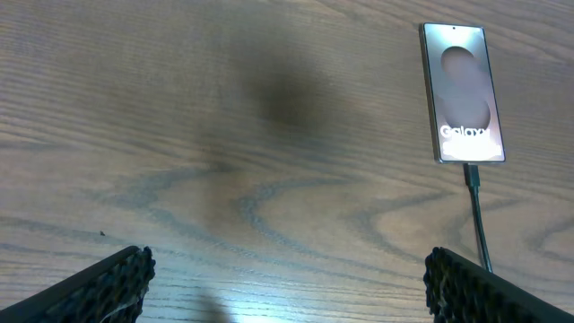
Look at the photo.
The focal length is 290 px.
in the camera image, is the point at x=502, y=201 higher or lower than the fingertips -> Higher
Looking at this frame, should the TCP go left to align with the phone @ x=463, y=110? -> No
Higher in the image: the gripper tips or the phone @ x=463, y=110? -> The phone @ x=463, y=110
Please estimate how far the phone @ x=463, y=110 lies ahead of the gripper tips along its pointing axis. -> 23.0 cm
